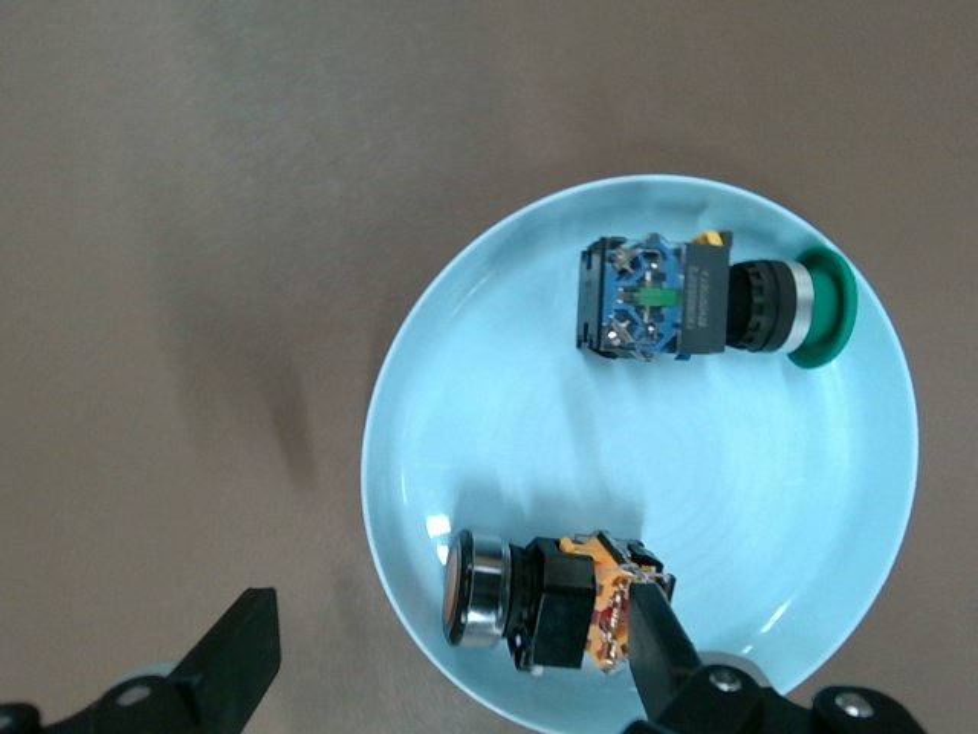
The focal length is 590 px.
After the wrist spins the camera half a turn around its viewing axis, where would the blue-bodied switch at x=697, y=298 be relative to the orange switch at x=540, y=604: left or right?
left
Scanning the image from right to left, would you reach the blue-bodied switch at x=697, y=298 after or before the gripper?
before
